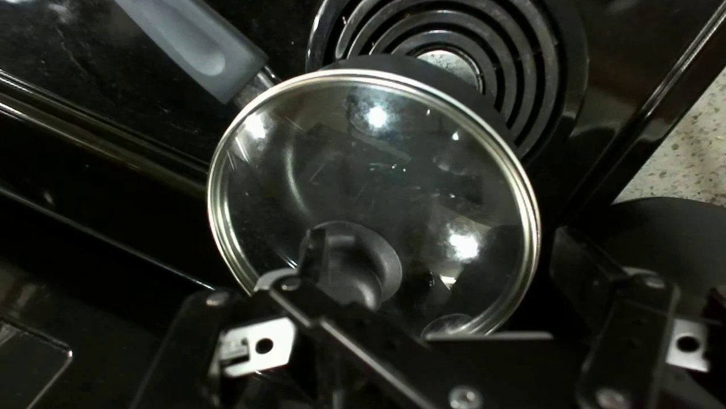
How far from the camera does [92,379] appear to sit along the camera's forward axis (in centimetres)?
21.5

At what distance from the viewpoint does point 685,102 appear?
0.827 feet

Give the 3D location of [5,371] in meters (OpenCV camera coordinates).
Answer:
(-0.180, 0.083, 0.208)

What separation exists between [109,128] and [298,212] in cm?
22.3

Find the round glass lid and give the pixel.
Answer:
(374, 199)

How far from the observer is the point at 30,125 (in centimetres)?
37.1

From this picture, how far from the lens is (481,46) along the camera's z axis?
0.260 metres

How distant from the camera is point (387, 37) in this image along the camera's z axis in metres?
0.268

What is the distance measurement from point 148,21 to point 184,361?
0.599 feet

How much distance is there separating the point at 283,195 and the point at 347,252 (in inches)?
3.07

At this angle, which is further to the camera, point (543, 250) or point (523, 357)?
point (543, 250)

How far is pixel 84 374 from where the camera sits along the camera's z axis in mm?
216

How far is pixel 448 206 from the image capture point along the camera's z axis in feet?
0.766

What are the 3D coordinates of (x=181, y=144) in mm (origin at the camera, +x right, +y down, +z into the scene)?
(-160, -53, 362)

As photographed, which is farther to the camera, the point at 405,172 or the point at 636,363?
the point at 405,172

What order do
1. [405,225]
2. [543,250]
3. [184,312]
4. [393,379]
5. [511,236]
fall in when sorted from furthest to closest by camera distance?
[543,250] → [405,225] → [511,236] → [184,312] → [393,379]

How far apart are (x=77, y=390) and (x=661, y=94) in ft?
1.201

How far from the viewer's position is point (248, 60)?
212mm
